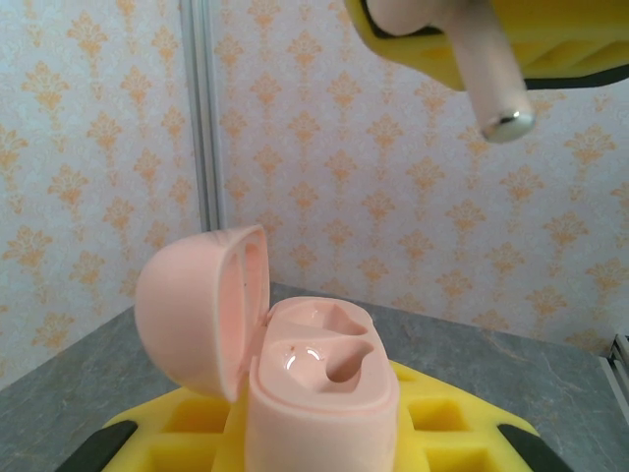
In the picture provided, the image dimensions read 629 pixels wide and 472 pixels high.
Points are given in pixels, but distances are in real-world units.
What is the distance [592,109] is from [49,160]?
0.711m

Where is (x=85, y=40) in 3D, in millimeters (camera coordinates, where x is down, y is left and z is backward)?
(-258, 295, -503)

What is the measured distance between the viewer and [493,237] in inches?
24.19

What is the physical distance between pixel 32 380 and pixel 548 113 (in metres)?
0.770

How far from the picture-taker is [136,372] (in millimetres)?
503

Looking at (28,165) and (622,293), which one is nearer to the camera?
(28,165)

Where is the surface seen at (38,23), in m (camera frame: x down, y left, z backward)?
(-0.251, 0.318, -0.449)

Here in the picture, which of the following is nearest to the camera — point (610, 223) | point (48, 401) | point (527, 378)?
point (48, 401)

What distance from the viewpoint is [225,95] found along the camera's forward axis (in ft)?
2.311

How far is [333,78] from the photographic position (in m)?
0.623

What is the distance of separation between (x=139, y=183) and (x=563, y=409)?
0.673 metres

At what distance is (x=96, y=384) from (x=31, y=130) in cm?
32.2

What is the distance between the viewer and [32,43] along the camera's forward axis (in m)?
0.447

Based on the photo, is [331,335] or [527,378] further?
[527,378]

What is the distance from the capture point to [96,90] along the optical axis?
1.743ft

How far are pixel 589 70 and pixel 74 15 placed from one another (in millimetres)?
595

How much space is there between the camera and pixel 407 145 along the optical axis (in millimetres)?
615

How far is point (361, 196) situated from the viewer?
675mm

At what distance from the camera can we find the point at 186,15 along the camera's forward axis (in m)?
0.648

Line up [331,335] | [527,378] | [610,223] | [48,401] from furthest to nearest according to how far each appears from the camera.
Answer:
[610,223] > [527,378] > [48,401] > [331,335]

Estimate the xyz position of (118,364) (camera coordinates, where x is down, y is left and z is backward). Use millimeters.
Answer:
(171, 257, -516)

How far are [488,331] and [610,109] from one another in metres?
0.349

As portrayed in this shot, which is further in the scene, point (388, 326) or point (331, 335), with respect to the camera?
point (388, 326)
